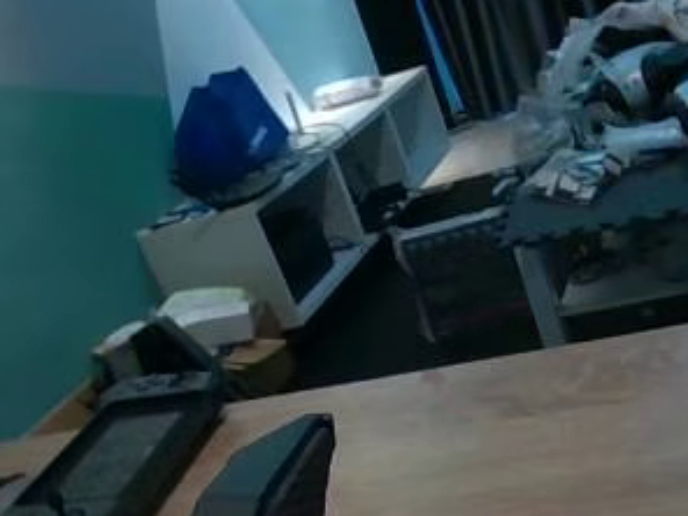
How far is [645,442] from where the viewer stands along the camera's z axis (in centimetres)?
45.2

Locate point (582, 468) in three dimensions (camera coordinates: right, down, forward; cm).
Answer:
(11.8, 10.4, 45.4)

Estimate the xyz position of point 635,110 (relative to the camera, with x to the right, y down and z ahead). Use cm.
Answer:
(51.5, -26.2, 163.3)

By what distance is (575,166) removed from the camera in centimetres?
157.4

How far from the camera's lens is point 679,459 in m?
0.427

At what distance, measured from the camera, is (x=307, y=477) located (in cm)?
9.6

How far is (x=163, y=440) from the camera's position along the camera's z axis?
0.614 meters

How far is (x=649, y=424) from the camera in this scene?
0.467 meters

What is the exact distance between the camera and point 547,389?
54.5cm

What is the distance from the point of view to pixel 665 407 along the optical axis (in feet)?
1.557

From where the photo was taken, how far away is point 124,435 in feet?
2.101
